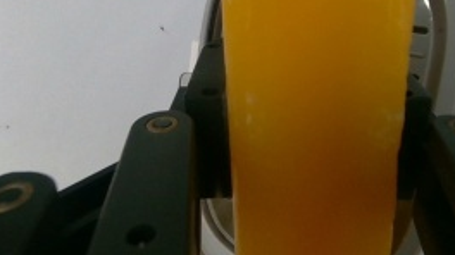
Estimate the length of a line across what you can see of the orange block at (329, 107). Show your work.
Physical span ≈ 3.5 cm
Edges: (228, 107), (404, 107)
Apparent span = 404 - 228 = 176 px
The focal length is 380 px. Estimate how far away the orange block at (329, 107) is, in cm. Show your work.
Depth = focal length × physical span / apparent span = 380 × 3.5 / 176 = 7.6 cm
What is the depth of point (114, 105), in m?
0.187
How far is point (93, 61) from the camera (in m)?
0.187
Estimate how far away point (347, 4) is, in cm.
6.8
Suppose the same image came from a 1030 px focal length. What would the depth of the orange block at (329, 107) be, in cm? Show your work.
Depth = focal length × physical span / apparent span = 1030 × 3.5 / 176 = 20.5 cm
